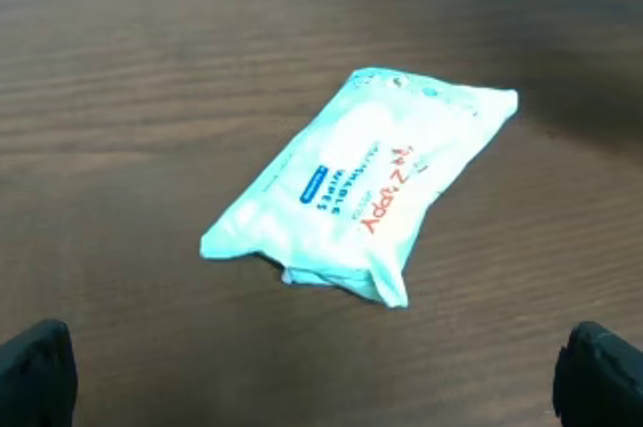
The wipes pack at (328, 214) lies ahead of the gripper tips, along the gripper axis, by 135 millimetres.
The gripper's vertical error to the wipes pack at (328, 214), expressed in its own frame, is 64 millimetres down.
